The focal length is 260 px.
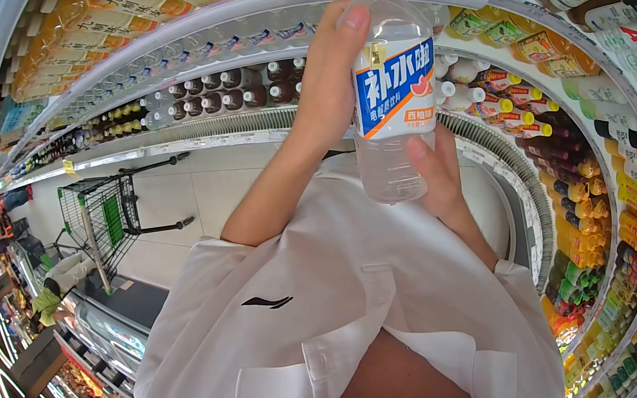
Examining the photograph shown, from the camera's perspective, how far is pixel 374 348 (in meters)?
0.163

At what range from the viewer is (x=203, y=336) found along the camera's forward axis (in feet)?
0.554

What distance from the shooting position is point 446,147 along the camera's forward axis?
204 mm

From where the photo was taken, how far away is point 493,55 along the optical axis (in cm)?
41.4

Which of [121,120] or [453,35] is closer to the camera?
[453,35]

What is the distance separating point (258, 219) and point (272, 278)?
8.0cm

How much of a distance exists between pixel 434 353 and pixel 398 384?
0.034 m

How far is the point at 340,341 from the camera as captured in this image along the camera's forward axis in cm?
14.6

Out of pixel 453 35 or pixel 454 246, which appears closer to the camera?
pixel 454 246

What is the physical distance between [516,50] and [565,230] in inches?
36.24

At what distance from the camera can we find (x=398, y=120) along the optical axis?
0.166 metres

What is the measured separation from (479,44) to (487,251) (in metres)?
0.457

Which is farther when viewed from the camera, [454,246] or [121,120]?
[121,120]

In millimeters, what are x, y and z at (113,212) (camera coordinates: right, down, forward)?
(-1128, 67, 1061)

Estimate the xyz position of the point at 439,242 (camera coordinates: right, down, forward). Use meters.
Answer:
(0.131, 0.047, 0.251)

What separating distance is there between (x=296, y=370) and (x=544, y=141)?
92.4cm

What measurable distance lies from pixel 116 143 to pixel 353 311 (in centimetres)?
145.2

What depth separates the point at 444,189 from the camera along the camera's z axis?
0.609ft

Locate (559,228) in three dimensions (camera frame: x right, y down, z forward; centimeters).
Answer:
(117.3, 14.0, 81.3)

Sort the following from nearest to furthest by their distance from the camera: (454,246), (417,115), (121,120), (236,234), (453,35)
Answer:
1. (417,115)
2. (454,246)
3. (236,234)
4. (453,35)
5. (121,120)

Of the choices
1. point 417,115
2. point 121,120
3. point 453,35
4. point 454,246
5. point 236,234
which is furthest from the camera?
point 121,120

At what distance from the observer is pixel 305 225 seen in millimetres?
289

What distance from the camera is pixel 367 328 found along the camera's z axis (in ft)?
0.509
